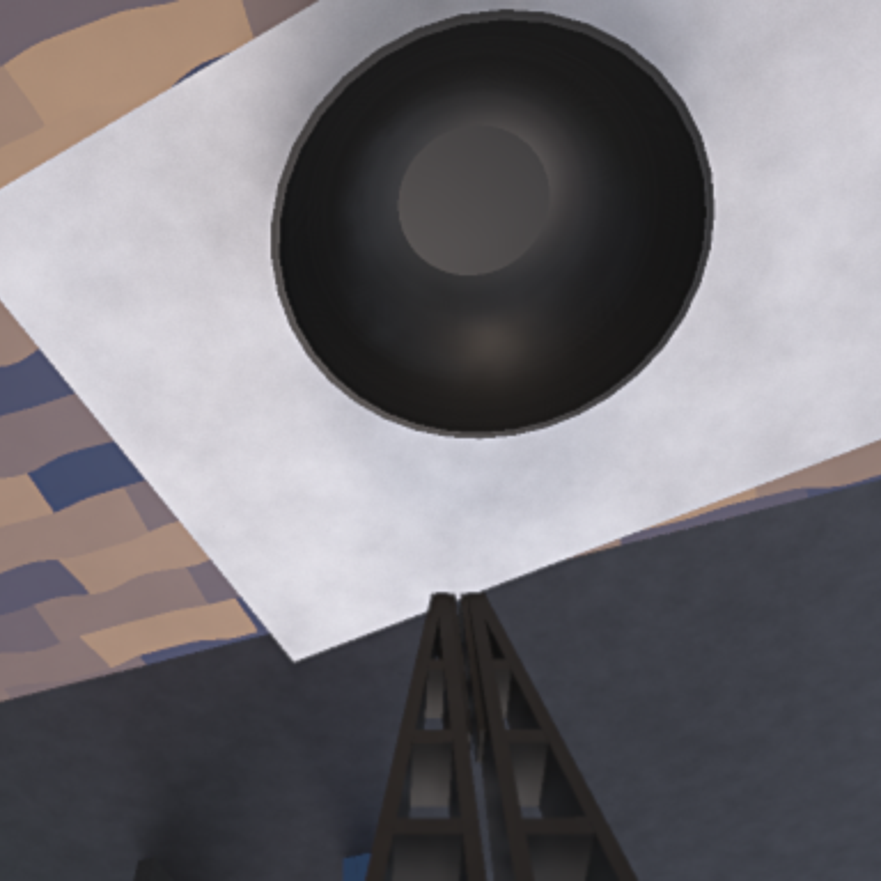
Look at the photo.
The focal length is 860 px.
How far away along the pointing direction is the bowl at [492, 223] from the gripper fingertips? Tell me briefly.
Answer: Estimated 24.9 cm.
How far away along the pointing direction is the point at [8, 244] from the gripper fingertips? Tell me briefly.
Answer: Estimated 25.2 cm.
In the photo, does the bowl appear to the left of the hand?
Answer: nope
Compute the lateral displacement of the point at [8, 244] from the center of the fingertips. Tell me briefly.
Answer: For the point at [8, 244]: 17.8 cm to the left.
